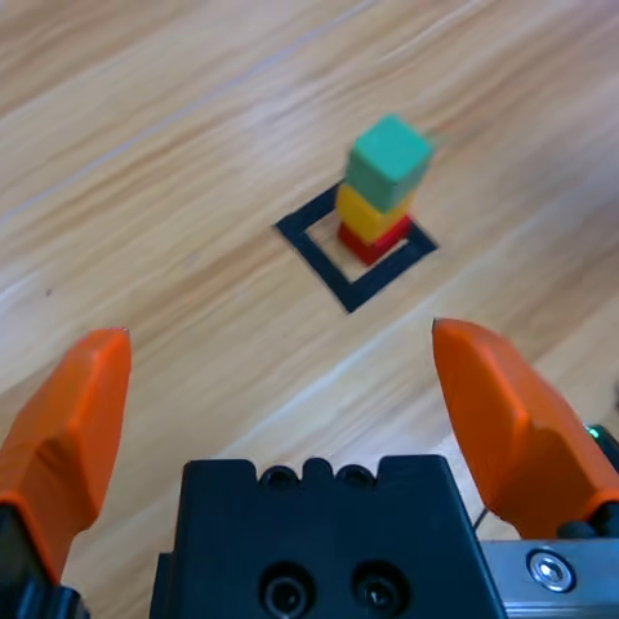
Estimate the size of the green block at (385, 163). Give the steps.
Real size ~ 5.3 cm
Edges: (359, 193), (415, 131)
Size in the image = sqrt((415 - 359)**2 + (193 - 131)**2) = 84 px
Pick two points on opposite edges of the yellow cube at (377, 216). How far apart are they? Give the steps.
Real size ~ 4.7 cm
Edges: (337, 211), (400, 219)
Size in the image = sqrt((400 - 337)**2 + (219 - 211)**2) = 64 px
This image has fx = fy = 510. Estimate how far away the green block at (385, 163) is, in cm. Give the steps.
Distance from the camera = focal length * real size / size in the image = 510 * 5.3 / 84 = 32.2 cm
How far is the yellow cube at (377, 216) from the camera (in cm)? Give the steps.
Distance from the camera = focal length * real size / size in the image = 510 * 4.7 / 64 = 37.5 cm
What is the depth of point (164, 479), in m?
0.38
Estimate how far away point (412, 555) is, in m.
0.07
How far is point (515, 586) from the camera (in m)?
0.07
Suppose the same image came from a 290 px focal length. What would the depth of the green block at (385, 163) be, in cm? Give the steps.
Distance from the camera = focal length * real size / size in the image = 290 * 5.3 / 84 = 18.3 cm
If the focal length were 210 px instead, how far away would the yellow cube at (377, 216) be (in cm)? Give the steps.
Distance from the camera = focal length * real size / size in the image = 210 * 4.7 / 64 = 15.4 cm
